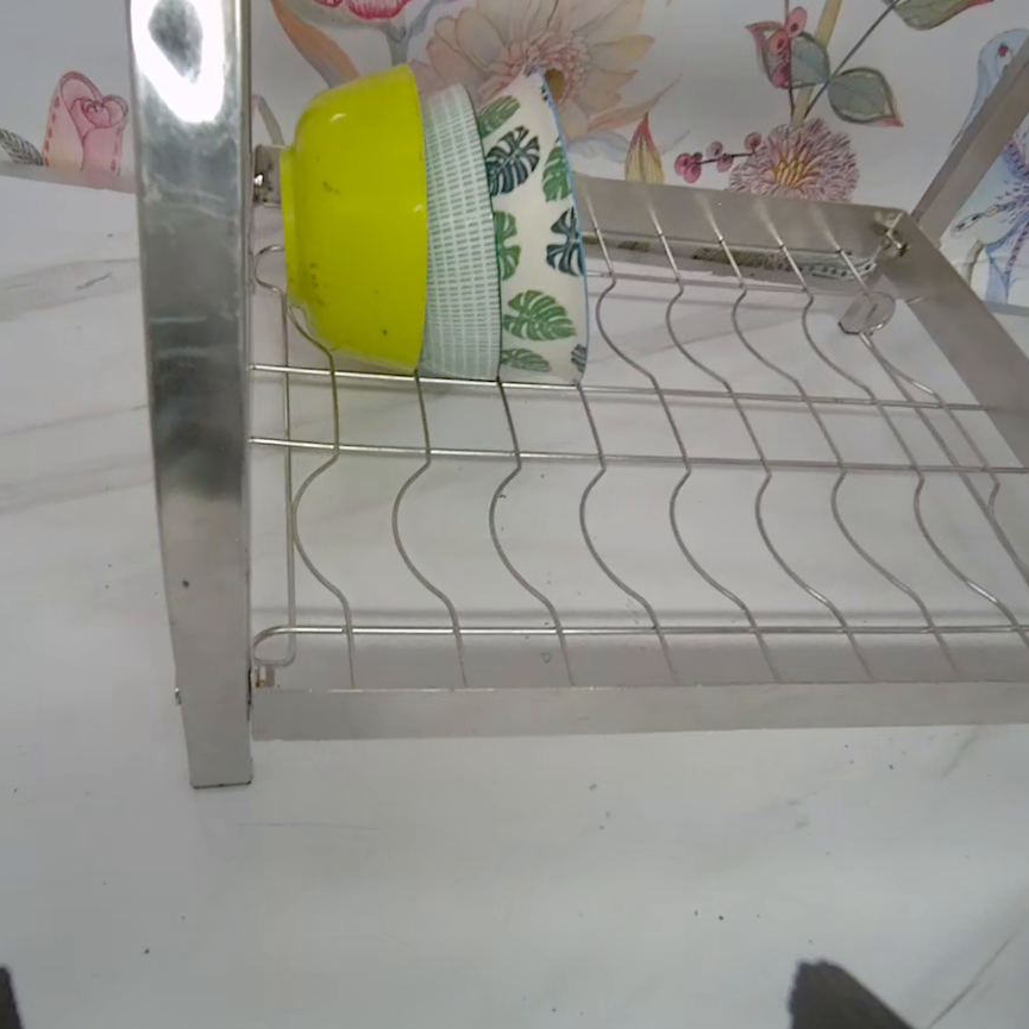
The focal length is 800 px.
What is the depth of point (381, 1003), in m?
0.246
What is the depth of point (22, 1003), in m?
0.232
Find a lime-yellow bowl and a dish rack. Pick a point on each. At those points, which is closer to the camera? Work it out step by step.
Lime-yellow bowl: pixel (357, 151), depth: about 29.2 cm
Dish rack: pixel (809, 518), depth: about 39.4 cm
Depths: 29.2 < 39.4
Closer: lime-yellow bowl
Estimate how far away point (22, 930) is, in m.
0.243
